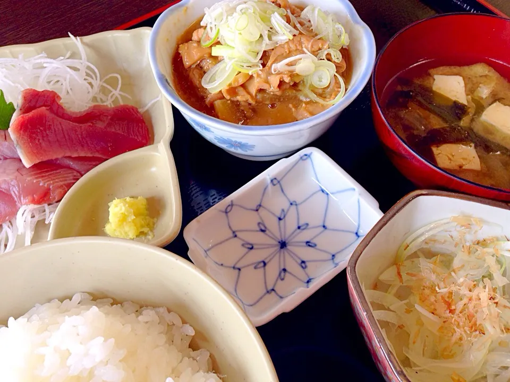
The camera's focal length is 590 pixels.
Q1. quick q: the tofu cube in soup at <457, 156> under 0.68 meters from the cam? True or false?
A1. true

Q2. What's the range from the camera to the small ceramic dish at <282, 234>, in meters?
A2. 0.280 meters

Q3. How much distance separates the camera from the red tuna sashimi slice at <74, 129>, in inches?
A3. 11.8 inches

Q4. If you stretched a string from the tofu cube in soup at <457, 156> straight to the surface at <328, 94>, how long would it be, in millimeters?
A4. 67 millimeters

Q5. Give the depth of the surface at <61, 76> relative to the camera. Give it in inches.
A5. 13.0 inches

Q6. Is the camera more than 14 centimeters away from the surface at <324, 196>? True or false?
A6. true

